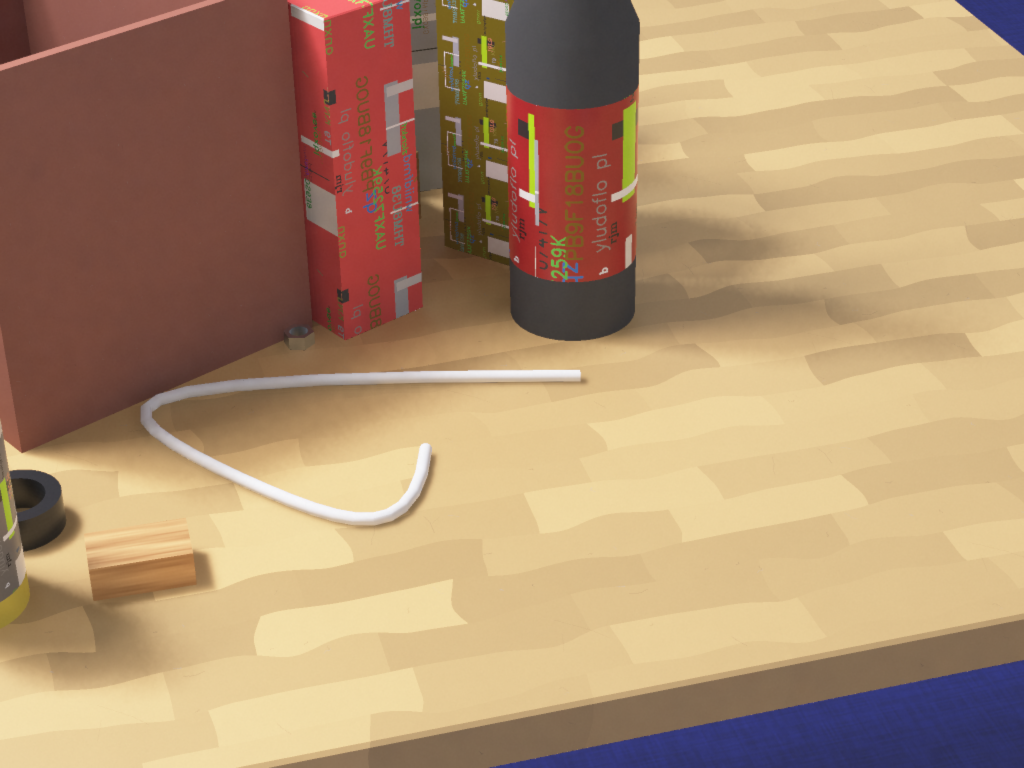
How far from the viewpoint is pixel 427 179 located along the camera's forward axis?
141.2cm

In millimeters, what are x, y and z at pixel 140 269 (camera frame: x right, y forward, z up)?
(-205, 1158, 63)

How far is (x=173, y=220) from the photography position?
116.0 centimetres

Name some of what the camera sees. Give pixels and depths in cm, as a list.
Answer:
- block (140, 559): 103.4 cm

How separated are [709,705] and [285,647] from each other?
0.204 m

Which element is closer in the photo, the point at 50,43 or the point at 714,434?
the point at 714,434

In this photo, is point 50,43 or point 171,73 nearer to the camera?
point 171,73

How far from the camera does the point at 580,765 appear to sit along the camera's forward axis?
225.0 centimetres

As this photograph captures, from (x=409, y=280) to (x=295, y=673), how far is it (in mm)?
343

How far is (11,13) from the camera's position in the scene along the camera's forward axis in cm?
137.9

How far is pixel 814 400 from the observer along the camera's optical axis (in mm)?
1185

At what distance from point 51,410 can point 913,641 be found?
48.3 centimetres

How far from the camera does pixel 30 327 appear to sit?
3.683 feet

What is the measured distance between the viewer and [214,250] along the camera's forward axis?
118.8 cm

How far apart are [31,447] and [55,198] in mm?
145

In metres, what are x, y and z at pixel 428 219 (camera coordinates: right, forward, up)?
(-0.055, 1.382, 0.109)

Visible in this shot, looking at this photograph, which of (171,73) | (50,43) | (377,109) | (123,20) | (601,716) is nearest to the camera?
(601,716)

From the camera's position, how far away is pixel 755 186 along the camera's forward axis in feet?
4.643
